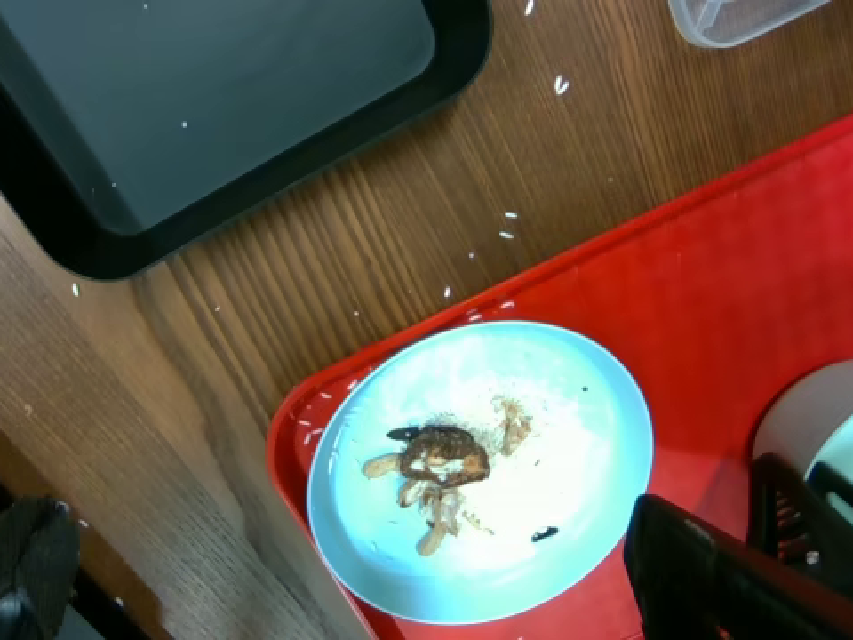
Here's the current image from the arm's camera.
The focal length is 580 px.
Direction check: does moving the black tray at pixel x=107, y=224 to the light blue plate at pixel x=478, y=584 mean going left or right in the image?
right
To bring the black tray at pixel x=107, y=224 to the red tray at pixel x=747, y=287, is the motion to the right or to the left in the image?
right
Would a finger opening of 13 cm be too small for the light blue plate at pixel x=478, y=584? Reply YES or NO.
YES
